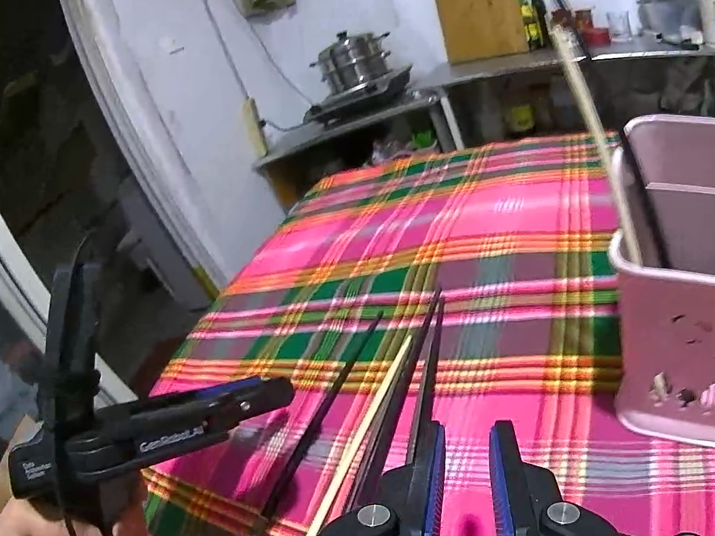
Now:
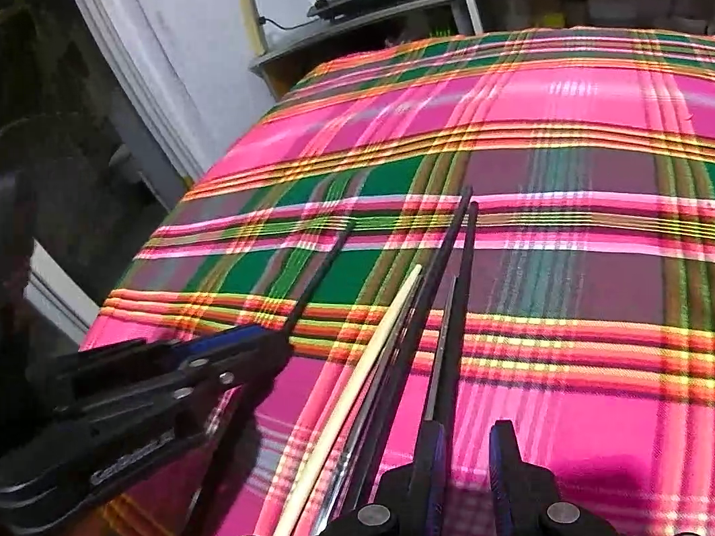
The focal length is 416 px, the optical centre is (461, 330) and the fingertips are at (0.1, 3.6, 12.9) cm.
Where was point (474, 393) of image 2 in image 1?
[442, 403]
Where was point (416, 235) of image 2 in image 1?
[407, 318]
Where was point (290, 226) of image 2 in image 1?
[322, 315]
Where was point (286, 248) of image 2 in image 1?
[321, 330]
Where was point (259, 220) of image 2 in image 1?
[298, 311]
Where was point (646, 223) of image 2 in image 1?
[545, 298]
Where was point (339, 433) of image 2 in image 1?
[361, 443]
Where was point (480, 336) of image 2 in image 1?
[445, 372]
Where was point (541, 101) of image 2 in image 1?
[488, 218]
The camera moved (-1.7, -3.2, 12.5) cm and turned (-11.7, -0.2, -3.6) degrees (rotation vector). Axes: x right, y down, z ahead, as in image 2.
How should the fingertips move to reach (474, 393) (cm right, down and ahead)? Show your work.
Same point in image 1: (442, 403)
Lens distortion: small
Without the rotation = (442, 403) rotated by (11.7, 0.2, 3.6) degrees = (442, 316)
Shift in y = 316 − 393 = -77 px
Pixels from centre = 316 − 330 = -14 px
Depth = (focal length × move down − pixels from centre × move ahead) / shift = (416 × (-3.2) − (-14) × 12.5) / (-77) = (-1331.2 − (-175)) / (-77) = -1156.2 / (-77) = 15.0 cm
Right of the camera = (x − centre x) × depth / focal length = (474 − 461) × 15.0 / 416 = 0.5 cm
Down from the camera = (y − centre y) × depth / focal length = (393 − 330) × 15.0 / 416 = 2.3 cm
From the fingertips = (right, down, depth) − fingertips = (0.5, 2.3, 15.0) − (0.1, 3.6, 12.9) = (0.4, -1.3, 2.1) cm
Would the fingertips close on that exact spot? no
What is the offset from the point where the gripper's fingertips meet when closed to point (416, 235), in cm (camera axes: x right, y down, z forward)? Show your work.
Same point in image 1: (407, 318)
Lens distortion: small
Without the rotation = (407, 318) rotated by (11.7, 0.2, 3.6) degrees = (411, 228)
Shift in y = 228 − 235 = -7 px, too small to triangulate
Depth by eye ≈ 20.8 cm
Right of the camera ≈ -2.3 cm
Down from the camera ≈ -4.9 cm
From the fingertips = (right, down, depth) − fingertips = (-2.3, -4.9, 20.8) − (0.1, 3.6, 12.9) = (-2.4, -8.5, 7.9) cm
Would the fingertips close on that exact spot? no
